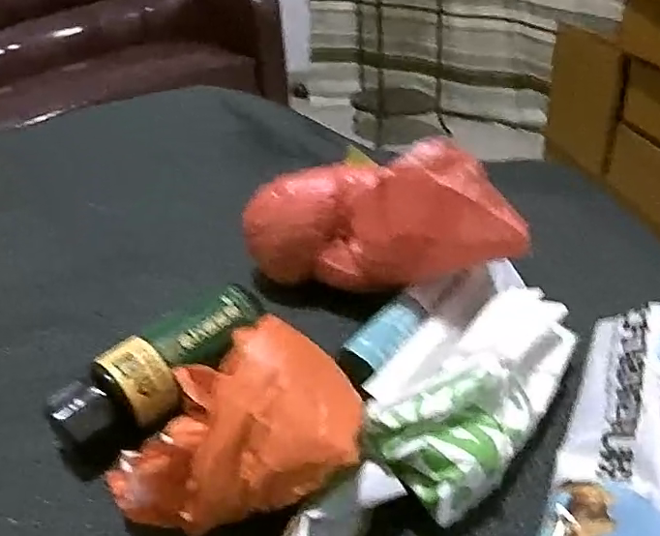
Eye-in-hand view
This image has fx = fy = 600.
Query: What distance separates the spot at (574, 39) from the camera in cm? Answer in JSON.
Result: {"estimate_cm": 137.8}
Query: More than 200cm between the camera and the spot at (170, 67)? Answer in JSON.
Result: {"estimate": false}
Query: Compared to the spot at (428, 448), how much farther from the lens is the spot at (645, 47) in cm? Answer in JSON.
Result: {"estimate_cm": 101.1}
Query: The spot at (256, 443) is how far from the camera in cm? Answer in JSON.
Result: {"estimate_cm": 10.4}
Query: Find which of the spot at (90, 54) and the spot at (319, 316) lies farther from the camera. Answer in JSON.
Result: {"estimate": "spot at (90, 54)"}
